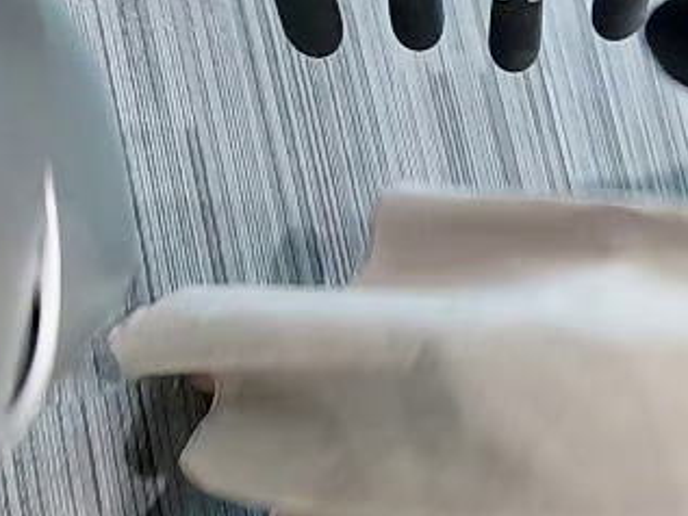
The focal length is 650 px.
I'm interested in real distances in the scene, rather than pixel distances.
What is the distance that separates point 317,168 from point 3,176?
41.3 cm

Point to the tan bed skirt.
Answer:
(495, 393)

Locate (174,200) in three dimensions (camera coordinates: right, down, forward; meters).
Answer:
(-0.128, -0.047, 0.543)

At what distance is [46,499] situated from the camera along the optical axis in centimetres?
49.7

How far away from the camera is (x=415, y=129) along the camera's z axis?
61.1 cm

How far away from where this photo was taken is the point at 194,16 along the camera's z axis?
56.7 centimetres

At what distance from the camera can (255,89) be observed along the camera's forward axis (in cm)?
57.6

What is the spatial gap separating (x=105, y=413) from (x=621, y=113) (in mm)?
559

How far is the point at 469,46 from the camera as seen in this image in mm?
631

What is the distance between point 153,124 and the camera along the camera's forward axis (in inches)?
21.40

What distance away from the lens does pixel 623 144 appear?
671mm

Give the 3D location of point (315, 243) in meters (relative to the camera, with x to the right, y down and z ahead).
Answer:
(-0.022, -0.013, 0.571)

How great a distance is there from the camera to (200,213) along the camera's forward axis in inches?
21.62
